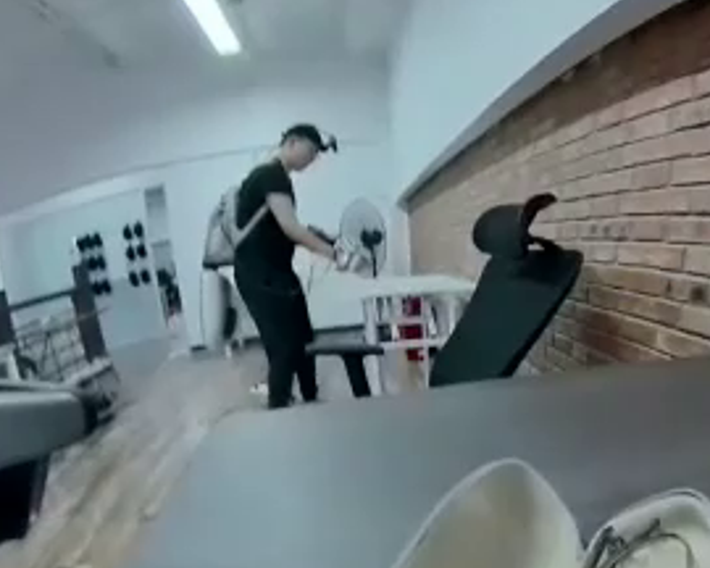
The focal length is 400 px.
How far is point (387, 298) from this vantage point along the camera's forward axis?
1808mm

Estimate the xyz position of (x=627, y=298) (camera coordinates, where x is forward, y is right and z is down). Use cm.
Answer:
(83.9, 65.2, -0.5)

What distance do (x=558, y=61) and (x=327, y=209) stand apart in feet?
12.425

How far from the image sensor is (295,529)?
24.3 centimetres

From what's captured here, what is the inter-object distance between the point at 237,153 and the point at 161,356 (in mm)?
2479

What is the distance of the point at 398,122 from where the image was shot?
3942 mm

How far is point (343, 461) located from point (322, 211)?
448.8 cm

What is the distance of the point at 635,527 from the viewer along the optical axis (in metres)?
0.134

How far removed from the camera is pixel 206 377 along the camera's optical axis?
3708 mm

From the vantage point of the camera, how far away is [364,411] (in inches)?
17.34

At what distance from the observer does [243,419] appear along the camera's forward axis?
0.466 metres

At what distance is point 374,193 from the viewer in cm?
465.7

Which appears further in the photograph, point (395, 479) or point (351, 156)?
point (351, 156)

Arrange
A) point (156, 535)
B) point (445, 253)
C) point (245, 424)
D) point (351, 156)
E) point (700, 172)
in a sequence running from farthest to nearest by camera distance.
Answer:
point (351, 156)
point (445, 253)
point (700, 172)
point (245, 424)
point (156, 535)

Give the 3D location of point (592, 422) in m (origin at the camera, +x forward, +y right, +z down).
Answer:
(0.321, 0.228, 0.125)

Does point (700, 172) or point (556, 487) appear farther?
point (700, 172)

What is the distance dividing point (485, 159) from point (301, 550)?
6.484 feet

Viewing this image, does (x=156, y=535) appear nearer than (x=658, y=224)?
Yes

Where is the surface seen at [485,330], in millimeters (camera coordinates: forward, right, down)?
(1044, 346, 114)

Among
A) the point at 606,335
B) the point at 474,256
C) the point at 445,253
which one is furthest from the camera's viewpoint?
the point at 445,253

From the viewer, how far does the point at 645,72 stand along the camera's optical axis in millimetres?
767

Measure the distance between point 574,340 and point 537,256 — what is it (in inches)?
13.01

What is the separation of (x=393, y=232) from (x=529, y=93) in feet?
11.142
